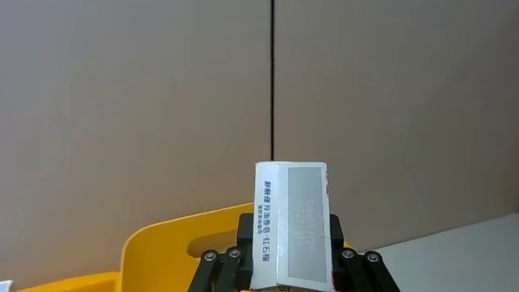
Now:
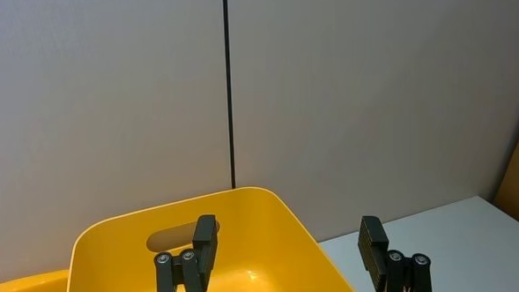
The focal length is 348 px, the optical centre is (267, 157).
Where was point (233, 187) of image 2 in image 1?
hidden
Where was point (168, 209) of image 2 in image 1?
[210, 216]
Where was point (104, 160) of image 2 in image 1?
[153, 168]
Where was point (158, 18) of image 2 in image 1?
[210, 36]
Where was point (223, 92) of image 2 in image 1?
[266, 105]
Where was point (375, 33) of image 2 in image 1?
[415, 49]
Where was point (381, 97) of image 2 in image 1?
[419, 111]
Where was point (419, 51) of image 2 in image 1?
[459, 66]
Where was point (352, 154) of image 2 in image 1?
[388, 167]
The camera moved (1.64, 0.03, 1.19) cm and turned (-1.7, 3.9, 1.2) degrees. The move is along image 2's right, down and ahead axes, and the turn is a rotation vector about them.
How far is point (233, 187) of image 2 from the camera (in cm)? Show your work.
In image 1: hidden, so can't triangulate
Estimated depth ≈ 38.8 cm
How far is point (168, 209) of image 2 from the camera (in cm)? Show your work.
In image 1: (210, 216)
Lens distortion: small
Corrected for the turn = (210, 216) rotated by (1.7, -3.9, -1.2) degrees = (187, 208)
Parallax in x = 187 − 168 = 19 px
Pixels from centre = 187 − 267 = -80 px
Depth = (focal length × move right − pixels from centre × move ahead) ÷ parallax = (348 × 1.64 − (-80) × 1.19) ÷ 19 = (570.72 − (-95.2)) ÷ 19 = 665.92 ÷ 19 = 35.0 cm
